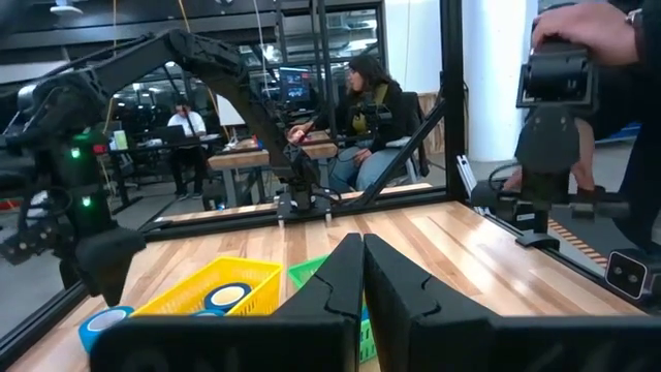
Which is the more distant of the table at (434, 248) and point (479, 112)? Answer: Point (479, 112), by depth.
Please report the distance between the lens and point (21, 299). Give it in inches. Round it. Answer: Roughly 91 in.
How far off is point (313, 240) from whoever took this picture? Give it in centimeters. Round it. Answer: 65 cm, roughly.
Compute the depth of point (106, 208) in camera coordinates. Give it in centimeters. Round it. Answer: Looks like 41 cm.
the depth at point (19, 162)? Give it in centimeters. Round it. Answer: Estimated at 35 cm.
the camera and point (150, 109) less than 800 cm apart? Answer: Yes.
